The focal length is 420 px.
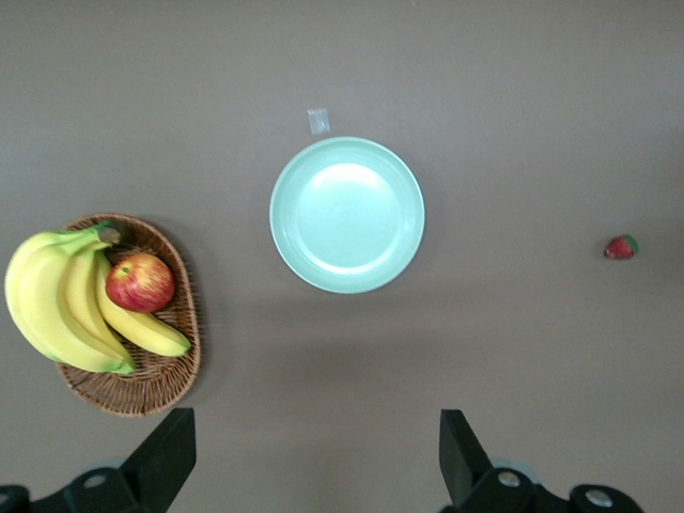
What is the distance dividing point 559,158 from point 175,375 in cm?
59.0

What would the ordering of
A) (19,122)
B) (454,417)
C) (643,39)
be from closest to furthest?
(454,417)
(643,39)
(19,122)

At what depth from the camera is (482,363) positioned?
57.4 centimetres

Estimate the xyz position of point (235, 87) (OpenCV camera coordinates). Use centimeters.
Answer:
(-14.2, -22.5, 53.3)

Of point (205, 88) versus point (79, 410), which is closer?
point (205, 88)

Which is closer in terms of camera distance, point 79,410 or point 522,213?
point 522,213

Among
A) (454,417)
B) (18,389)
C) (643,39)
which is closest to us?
(454,417)

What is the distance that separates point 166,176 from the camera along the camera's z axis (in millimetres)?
551

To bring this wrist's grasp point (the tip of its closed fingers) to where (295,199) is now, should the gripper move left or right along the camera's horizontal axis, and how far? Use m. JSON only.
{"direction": "left", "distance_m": 0.055}

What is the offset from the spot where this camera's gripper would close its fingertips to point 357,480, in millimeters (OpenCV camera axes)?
(28, 258, 438)

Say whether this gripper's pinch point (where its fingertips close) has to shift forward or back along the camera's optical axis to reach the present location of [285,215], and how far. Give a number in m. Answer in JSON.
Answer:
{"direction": "forward", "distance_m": 0.377}

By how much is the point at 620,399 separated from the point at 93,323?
2.331ft

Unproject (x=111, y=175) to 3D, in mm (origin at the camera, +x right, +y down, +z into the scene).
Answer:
(-314, -115, 553)

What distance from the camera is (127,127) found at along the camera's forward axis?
21.41 inches

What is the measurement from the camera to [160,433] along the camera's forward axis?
0.128 meters

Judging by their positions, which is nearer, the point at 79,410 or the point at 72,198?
the point at 72,198

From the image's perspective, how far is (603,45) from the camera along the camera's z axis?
514 mm

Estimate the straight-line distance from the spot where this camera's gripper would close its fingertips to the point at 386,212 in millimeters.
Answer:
407

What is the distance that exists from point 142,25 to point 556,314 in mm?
666

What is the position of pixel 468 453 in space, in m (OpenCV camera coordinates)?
(0.036, 0.055, 0.119)

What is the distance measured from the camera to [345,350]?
0.577m

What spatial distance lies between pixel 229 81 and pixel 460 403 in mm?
536

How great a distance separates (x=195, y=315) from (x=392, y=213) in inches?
11.63

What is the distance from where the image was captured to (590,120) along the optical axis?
52.7 centimetres

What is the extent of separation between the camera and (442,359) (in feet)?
1.887

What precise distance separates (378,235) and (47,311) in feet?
1.318

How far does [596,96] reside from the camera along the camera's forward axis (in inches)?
20.59
